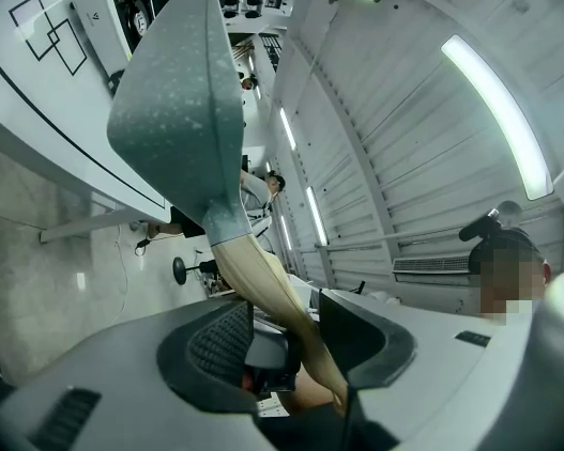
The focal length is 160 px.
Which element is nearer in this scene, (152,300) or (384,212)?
(152,300)

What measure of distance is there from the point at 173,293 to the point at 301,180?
352.6 cm

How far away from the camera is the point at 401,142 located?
1420 mm

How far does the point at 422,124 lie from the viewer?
1.117m

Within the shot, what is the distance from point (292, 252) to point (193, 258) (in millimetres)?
2621

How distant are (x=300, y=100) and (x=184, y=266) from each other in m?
4.170

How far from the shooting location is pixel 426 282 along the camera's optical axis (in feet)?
4.183

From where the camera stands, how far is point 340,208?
2.893 metres

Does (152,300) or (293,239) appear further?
(293,239)

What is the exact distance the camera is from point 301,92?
9.291 feet

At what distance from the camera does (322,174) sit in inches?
126.85

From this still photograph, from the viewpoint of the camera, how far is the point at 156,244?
1.776 meters

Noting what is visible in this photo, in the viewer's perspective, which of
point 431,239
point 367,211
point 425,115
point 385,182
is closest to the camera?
point 425,115

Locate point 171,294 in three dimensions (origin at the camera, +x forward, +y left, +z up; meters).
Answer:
(1.819, 1.434, -0.921)

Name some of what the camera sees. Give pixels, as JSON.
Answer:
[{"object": "handle", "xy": [265, 279]}, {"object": "pan", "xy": [179, 96]}]

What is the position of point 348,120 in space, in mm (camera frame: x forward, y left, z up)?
(2024, -998, 1578)

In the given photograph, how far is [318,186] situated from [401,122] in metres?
2.265

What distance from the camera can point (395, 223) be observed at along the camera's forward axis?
182.4 cm
